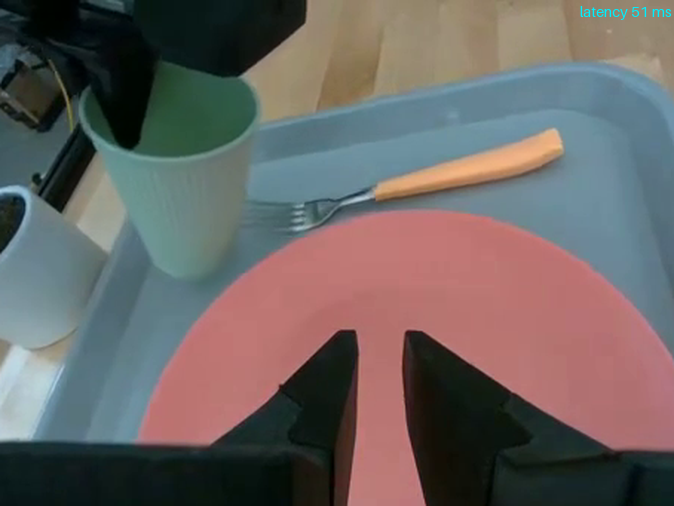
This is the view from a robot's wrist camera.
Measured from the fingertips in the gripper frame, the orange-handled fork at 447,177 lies 6 centimetres to the right, 1 centimetre up and 20 centimetres forward.
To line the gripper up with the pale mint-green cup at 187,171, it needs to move 8 centimetres to the left.
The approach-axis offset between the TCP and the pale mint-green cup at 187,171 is 12 centimetres.
